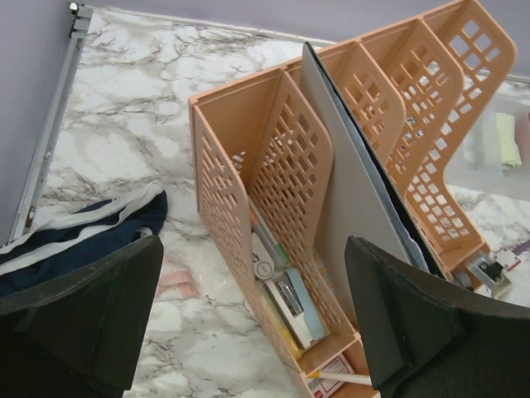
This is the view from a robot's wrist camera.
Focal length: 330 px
Can you see if the navy cloth at 98,246 is left of the fingertips? (Y/N)
Answer: Y.
Robot, how far forward along the approach axis is the navy cloth at 98,246 from your fingertips?
Answer: It's 5.8 inches.
